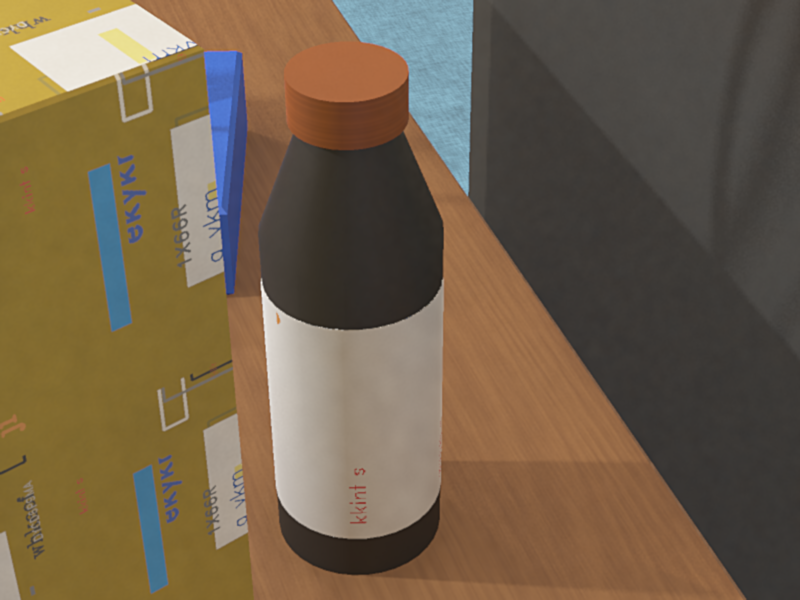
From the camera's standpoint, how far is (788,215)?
642 mm

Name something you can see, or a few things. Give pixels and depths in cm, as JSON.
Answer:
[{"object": "bottle", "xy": [353, 317], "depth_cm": 38.9}]

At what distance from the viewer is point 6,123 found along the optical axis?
0.242m

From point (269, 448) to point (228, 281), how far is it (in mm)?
81

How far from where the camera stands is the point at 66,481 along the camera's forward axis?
287 millimetres

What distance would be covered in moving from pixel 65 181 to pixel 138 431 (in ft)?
0.193

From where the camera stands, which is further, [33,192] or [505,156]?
[505,156]

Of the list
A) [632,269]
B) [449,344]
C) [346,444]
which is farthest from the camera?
[632,269]

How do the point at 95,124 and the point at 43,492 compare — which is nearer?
the point at 95,124

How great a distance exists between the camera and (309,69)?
37.4cm

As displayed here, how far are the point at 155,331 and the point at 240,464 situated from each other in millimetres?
45

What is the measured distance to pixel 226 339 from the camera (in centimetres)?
29.7

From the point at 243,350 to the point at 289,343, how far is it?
0.128 m

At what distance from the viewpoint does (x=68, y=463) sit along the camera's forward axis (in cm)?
28.6

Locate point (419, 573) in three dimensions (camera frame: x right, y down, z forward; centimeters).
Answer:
(0.6, 7.8, 44.5)

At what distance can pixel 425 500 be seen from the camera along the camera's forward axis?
44.0cm

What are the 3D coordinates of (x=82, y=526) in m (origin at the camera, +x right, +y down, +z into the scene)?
(-0.060, 0.043, 0.296)

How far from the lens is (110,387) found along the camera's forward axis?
283 mm
